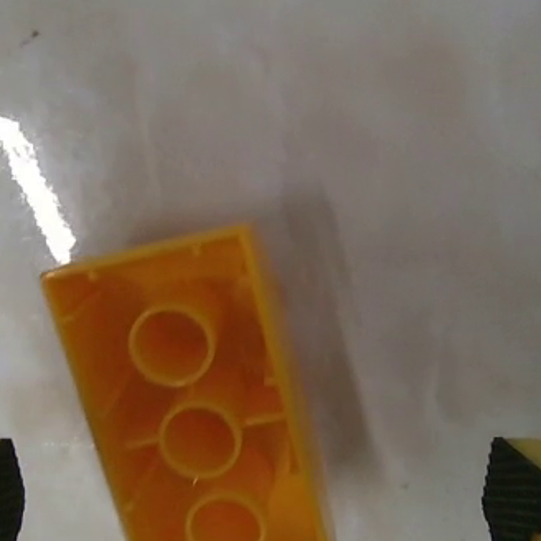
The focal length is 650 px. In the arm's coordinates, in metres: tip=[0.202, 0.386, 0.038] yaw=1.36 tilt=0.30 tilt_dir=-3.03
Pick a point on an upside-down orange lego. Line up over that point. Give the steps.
Upside-down orange lego: at (193, 434)
Going straight down, the gripper lands at: (260, 442)
Gap right in the image ≈ -0.009 m
Gap up in the image ≈ 0.001 m
Image right, in the arm's axes = (cos(yaw), sin(yaw)) = (cos(1.36), sin(1.36)) = (0.209, 0.978)
Image up, in the arm's axes = (-sin(yaw), cos(yaw)) = (-0.978, 0.209)
Move = gap right × image right + gap up × image up = -0.009 × (0.209, 0.978) + 0.001 × (-0.978, 0.209) = (-0.003, -0.009) m
Goal = tip + move = (0.202, 0.386) + (-0.003, -0.009) = (0.199, 0.377) m
Distance to move = √((-0.003)² + (-0.009)²) = 0.009 m
Lined up before the move (within 0.02 m)? 0.009 < 0.02, so yes
